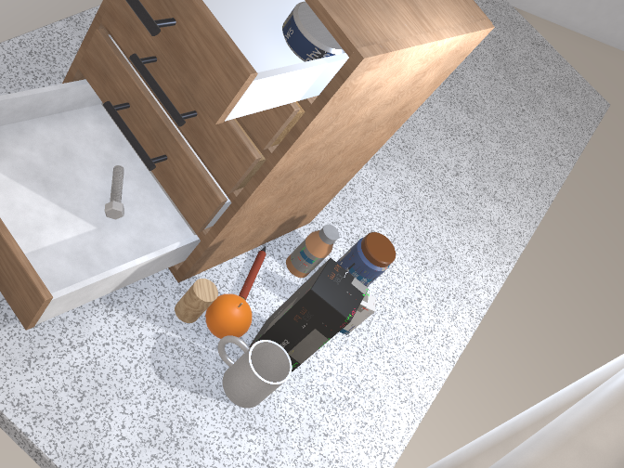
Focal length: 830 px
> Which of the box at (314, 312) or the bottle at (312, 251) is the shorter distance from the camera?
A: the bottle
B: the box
B
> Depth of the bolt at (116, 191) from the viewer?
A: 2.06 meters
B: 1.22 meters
B
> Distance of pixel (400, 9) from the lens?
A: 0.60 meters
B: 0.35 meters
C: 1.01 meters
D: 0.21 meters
C
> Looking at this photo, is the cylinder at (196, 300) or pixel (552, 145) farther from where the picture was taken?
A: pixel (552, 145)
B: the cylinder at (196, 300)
A
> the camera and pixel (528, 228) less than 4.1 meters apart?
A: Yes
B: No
A
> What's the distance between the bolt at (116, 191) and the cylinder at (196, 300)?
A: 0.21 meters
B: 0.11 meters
A
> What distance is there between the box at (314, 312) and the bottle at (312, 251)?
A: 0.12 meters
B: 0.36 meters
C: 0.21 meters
C
